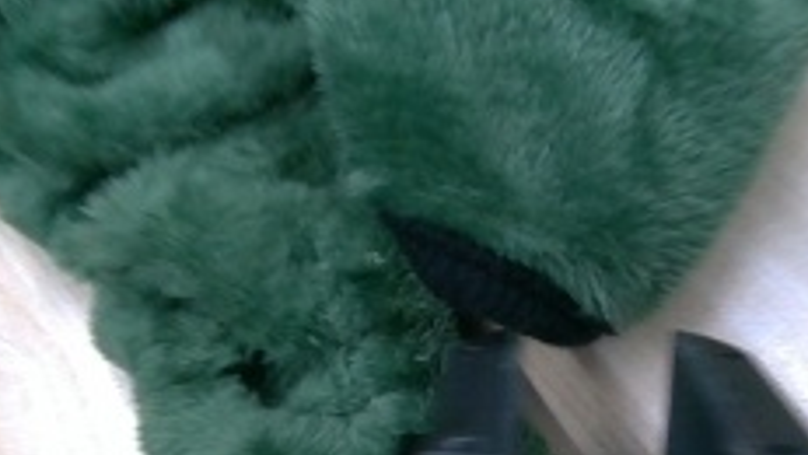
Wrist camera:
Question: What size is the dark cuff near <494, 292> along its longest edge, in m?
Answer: 0.028 m

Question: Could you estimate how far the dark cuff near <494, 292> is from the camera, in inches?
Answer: 3.8 in

